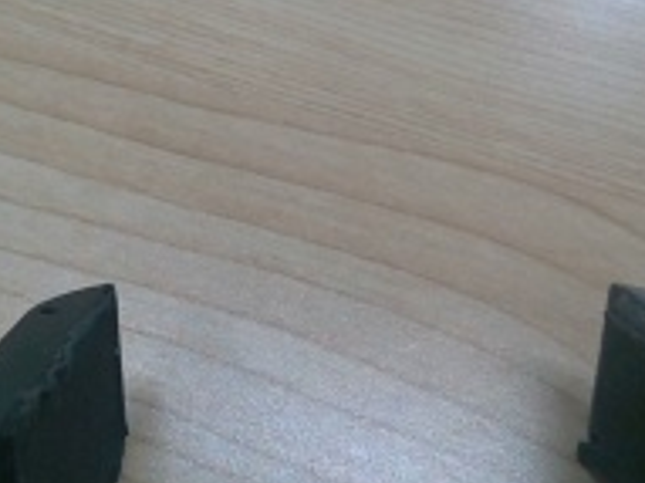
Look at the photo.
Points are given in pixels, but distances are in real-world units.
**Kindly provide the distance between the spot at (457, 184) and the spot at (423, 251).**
16 millimeters

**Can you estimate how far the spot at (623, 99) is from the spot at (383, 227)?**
56 millimeters

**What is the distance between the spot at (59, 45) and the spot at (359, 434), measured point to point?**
98 millimeters

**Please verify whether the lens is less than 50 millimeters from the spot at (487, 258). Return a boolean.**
false

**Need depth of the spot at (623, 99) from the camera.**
143 millimeters

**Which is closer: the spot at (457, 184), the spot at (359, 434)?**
the spot at (359, 434)

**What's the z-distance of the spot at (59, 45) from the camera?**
148 millimeters

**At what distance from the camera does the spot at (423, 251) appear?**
123 millimeters

